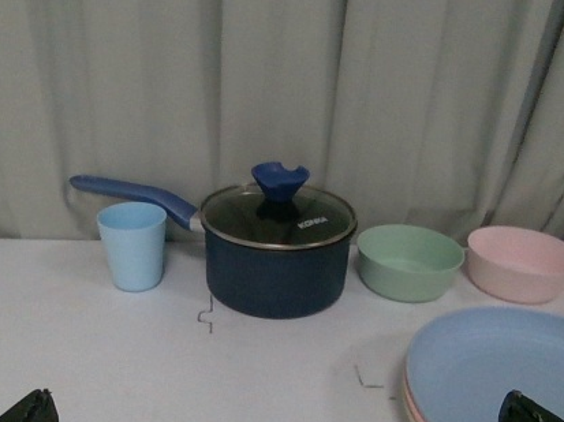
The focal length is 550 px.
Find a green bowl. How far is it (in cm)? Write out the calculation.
Pixel: (400, 272)
Opposite edges: (358, 262), (462, 262)
Apparent size = 462 - 358 = 104 px
Actual size: about 11.3 cm
Depth = focal length * actual size / apparent size = 550 * 11.3 / 104 = 59.8 cm
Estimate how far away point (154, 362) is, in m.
0.52
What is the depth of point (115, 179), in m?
0.66
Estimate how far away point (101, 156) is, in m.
0.64
